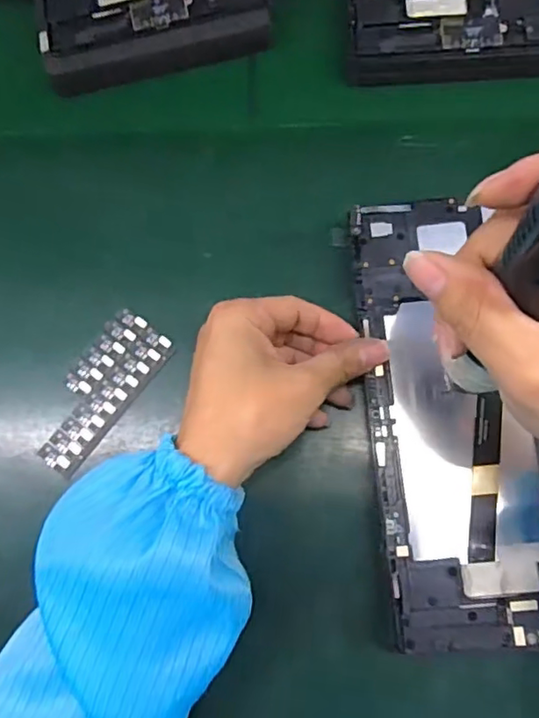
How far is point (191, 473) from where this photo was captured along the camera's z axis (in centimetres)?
26.3

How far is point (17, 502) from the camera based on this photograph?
351 mm

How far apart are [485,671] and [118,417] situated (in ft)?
0.812

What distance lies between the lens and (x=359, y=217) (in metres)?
0.331

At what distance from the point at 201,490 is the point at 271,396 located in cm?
5.4

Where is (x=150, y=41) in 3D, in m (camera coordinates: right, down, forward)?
(-0.076, -0.206, 0.384)

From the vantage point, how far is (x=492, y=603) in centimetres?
28.7

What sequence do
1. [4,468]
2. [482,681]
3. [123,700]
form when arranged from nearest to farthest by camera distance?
[123,700]
[482,681]
[4,468]

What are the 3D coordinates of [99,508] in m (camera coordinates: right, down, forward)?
(-0.077, 0.068, 0.271)

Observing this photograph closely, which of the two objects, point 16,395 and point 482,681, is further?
point 16,395

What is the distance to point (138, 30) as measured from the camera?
0.382 m

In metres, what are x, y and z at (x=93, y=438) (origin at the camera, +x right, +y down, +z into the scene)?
(-0.103, 0.047, 0.351)

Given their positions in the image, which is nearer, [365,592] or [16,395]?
[365,592]

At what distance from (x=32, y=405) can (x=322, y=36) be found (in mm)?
308

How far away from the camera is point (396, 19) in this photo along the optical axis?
0.362 meters

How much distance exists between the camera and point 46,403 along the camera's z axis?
1.178 feet

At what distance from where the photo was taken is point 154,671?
9.95 inches

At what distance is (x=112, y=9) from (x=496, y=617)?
0.428 metres

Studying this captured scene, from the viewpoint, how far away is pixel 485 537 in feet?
0.971

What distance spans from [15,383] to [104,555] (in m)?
0.159

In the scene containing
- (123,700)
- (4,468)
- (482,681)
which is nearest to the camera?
(123,700)

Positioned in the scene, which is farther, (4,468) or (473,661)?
(4,468)

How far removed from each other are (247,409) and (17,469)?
163 millimetres
